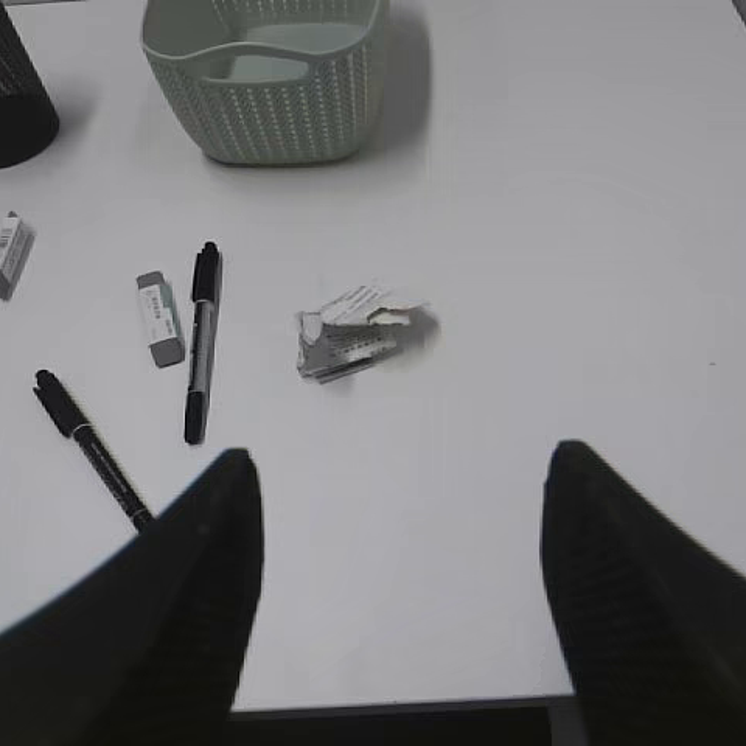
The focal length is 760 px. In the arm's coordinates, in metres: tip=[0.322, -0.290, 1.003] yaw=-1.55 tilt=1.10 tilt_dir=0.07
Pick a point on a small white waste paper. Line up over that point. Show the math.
Small white waste paper: at (352, 333)
Spot straight below the gripper: below the image
Gap right in the image ≈ -0.042 m
Gap up in the image ≈ 0.205 m
Image right, in the arm's axes = (cos(yaw), sin(yaw)) = (cos(-1.55), sin(-1.55)) = (0.021, -1.000)
Image up, in the arm's axes = (-sin(yaw), cos(yaw)) = (1.000, 0.021)
Move = gap right × image right + gap up × image up = -0.042 × (0.021, -1.000) + 0.205 × (1.000, 0.021) = (0.204, 0.046) m
Goal = tip + move = (0.322, -0.290) + (0.204, 0.046) = (0.526, -0.244) m
Length of the move = √(0.204² + 0.046²) = 0.209 m
Lined up before moving (within 0.02 m)? 0.209 ≥ 0.02, so no
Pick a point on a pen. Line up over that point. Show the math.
Pen: at (210, 263)
Spot straight below the gripper: below the image
Gap right in the image ≈ -0.128 m
Gap up in the image ≈ 0.268 m
Image right, in the arm's axes = (cos(yaw), sin(yaw)) = (cos(-1.55), sin(-1.55)) = (0.021, -1.000)
Image up, in the arm's axes = (-sin(yaw), cos(yaw)) = (1.000, 0.021)
Move = gap right × image right + gap up × image up = -0.128 × (0.021, -1.000) + 0.268 × (1.000, 0.021) = (0.265, 0.134) m
Goal = tip + move = (0.322, -0.290) + (0.265, 0.134) = (0.587, -0.156) m
Length of the move = √(0.265² + 0.134²) = 0.297 m
Lined up before moving (within 0.02 m)? 0.297 ≥ 0.02, so no
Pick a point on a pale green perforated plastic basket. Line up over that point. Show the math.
Pale green perforated plastic basket: at (269, 81)
Spot straight below the gripper: below the image
Gap right in the image ≈ -0.086 m
Gap up in the image ≈ 0.348 m
Image right, in the arm's axes = (cos(yaw), sin(yaw)) = (cos(-1.55), sin(-1.55)) = (0.021, -1.000)
Image up, in the arm's axes = (-sin(yaw), cos(yaw)) = (1.000, 0.021)
Move = gap right × image right + gap up × image up = -0.086 × (0.021, -1.000) + 0.348 × (1.000, 0.021) = (0.346, 0.093) m
Goal = tip + move = (0.322, -0.290) + (0.346, 0.093) = (0.668, -0.197) m
Length of the move = √(0.346² + 0.093²) = 0.358 m
Lined up before moving (within 0.02 m)? 0.358 ≥ 0.02, so no
